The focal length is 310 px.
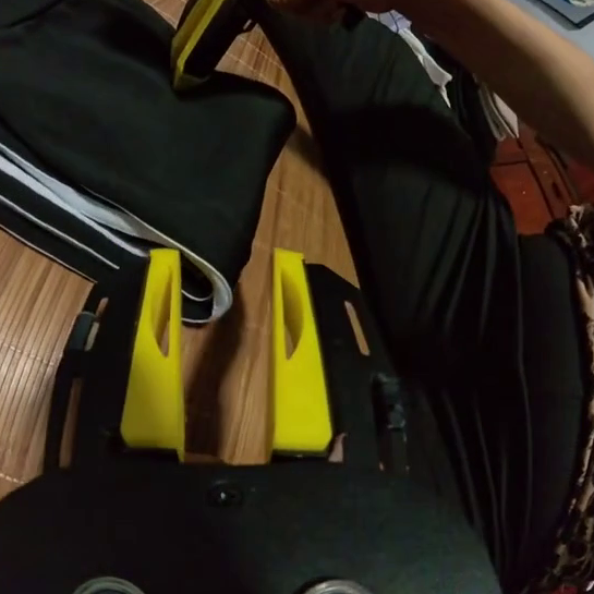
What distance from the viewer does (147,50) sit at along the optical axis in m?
0.201

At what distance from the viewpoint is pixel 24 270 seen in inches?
5.40

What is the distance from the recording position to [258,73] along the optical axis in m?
0.361

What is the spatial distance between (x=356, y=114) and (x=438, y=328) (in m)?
0.288

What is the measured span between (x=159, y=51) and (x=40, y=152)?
6.89 inches

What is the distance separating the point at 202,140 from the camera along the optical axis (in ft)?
0.717

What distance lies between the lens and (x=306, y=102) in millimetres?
409

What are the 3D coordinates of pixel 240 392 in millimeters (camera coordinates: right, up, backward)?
(-43, -78, -239)

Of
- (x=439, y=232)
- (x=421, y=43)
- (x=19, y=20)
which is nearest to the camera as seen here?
(x=19, y=20)

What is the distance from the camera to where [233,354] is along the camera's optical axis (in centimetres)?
24.2

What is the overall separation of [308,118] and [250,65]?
4.61 inches

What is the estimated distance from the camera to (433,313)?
1.127ft

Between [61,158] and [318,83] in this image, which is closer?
[61,158]

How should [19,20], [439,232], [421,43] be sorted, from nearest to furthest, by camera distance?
[19,20], [439,232], [421,43]

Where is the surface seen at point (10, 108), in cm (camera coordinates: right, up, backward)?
(-17.6, 11.8, -11.1)

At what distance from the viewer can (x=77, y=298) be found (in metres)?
0.161

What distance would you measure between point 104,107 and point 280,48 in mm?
390

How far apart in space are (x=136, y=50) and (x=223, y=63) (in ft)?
0.494

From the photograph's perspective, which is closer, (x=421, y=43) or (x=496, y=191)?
(x=496, y=191)

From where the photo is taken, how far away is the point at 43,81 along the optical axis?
0.419 ft

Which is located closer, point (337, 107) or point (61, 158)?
point (61, 158)

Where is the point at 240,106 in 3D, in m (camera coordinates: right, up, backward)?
(-0.046, 0.177, -0.247)

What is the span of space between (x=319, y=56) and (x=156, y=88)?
0.302 metres
